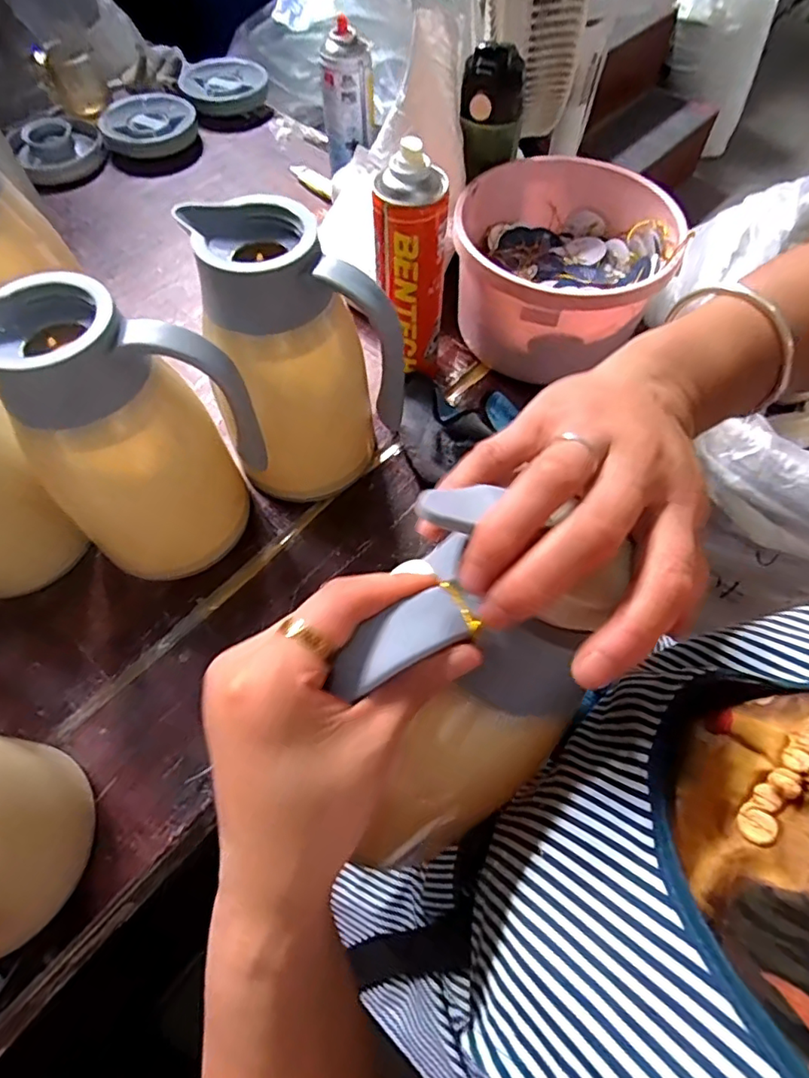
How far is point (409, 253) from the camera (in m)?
0.50
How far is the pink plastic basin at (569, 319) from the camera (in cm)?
59.0
